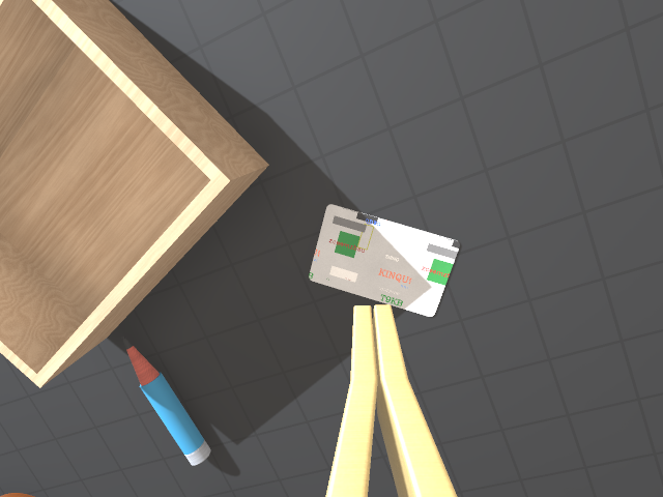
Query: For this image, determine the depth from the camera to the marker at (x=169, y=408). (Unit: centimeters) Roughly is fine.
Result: 34 cm
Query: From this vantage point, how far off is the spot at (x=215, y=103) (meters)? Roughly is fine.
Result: 0.28 m
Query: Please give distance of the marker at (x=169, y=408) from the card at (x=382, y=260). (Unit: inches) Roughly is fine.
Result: 8 in
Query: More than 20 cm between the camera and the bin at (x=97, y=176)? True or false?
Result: True
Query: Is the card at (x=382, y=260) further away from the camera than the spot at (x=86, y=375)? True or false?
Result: False
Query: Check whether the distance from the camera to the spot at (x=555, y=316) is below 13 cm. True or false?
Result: False
